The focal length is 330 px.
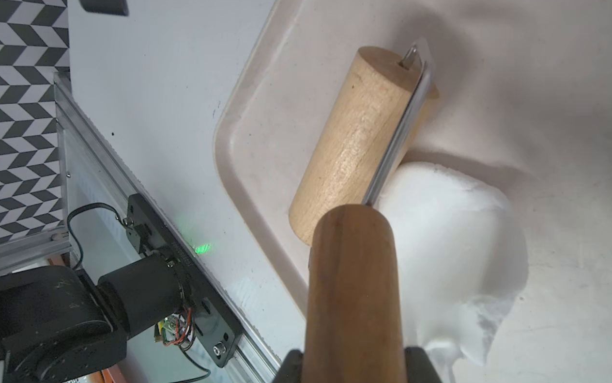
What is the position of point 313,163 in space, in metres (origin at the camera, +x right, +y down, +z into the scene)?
(0.005, -0.013, 0.160)

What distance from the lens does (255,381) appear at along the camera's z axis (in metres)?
0.341

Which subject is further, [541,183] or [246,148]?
[246,148]

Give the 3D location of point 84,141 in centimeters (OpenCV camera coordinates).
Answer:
(-31.1, -6.8, 47.8)

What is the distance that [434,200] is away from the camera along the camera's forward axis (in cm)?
15.7

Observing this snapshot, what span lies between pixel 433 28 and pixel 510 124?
0.052m

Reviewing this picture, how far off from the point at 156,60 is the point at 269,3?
14.9cm

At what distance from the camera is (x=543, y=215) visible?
5.36 inches

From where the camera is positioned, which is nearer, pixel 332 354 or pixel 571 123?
pixel 332 354

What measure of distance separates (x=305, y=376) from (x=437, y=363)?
4.81 inches

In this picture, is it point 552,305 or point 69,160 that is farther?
point 69,160

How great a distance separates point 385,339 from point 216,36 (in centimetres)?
22.4

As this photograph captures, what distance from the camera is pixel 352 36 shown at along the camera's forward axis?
0.166 metres

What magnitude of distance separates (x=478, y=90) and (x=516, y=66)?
0.016 meters

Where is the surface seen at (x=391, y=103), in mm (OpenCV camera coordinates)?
(35, -33, 127)

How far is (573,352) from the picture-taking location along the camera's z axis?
0.478 ft

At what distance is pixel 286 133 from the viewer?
0.702ft

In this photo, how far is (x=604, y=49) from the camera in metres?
0.109

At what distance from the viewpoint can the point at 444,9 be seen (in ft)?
0.447

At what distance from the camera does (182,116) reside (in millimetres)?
290

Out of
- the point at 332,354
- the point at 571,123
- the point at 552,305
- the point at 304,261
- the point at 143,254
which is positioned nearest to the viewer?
the point at 332,354

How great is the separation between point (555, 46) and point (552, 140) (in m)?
0.035

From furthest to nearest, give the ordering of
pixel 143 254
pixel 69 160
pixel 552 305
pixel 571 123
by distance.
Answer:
pixel 69 160, pixel 143 254, pixel 552 305, pixel 571 123
